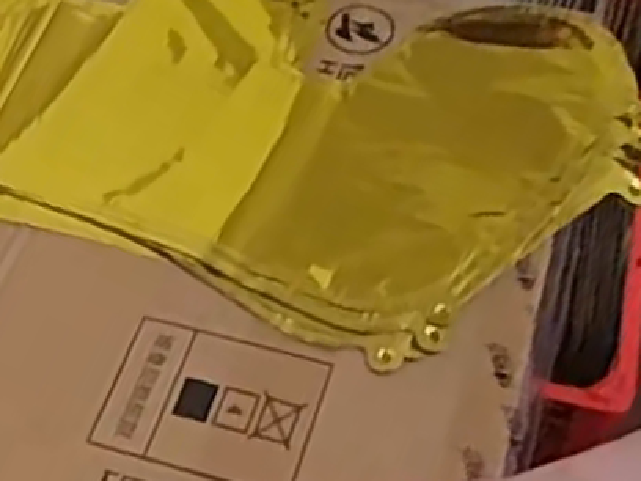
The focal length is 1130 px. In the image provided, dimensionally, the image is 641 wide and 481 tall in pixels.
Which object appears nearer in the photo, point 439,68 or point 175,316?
point 175,316

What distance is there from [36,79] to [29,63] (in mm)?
14

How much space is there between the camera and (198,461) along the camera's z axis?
0.476 metres

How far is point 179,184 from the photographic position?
0.557 m

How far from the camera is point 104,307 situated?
0.519m

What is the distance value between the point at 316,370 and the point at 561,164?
0.167 m

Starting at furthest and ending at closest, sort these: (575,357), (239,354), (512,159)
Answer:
(575,357), (512,159), (239,354)

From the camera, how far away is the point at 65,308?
0.522 meters

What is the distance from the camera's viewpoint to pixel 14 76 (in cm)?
60.1

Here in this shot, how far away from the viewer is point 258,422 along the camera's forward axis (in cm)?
48.6

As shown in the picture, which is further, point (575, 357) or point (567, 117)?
point (575, 357)

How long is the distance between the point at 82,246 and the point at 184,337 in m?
0.074

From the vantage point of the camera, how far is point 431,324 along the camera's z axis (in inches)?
19.92

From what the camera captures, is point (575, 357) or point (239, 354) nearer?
point (239, 354)

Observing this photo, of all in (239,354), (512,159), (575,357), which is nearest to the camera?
(239,354)

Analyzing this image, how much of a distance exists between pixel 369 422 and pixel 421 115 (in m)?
0.206

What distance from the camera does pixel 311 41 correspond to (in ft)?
2.036

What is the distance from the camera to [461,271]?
52.4 centimetres

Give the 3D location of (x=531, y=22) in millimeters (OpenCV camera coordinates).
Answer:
(116, -119, 620)

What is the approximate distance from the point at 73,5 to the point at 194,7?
6.7 cm

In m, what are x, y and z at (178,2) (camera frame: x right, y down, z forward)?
(-0.080, -0.134, 0.629)

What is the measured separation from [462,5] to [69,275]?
0.893 feet

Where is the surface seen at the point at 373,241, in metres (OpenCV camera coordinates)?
(0.025, 0.000, 0.534)
